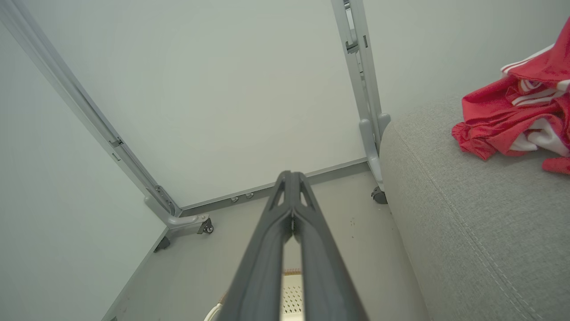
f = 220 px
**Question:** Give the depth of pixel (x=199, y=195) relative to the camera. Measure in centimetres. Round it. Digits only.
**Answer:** 105

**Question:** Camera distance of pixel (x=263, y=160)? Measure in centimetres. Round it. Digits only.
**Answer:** 91

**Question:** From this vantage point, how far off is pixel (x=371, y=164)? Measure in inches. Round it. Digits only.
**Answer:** 32

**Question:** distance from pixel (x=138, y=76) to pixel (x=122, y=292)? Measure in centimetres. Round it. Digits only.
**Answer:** 77

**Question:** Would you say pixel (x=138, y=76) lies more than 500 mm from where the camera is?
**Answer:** yes

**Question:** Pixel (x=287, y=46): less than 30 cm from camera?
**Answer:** no

